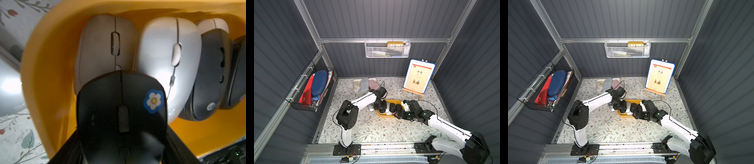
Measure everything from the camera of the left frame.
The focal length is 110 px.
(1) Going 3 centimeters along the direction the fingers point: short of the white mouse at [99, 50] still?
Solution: no
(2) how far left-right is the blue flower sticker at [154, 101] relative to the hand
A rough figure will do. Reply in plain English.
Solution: I need to move sideways to line up with the blue flower sticker at [154, 101], and the move is 2 centimeters to the right.
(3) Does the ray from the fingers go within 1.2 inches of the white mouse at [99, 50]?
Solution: no
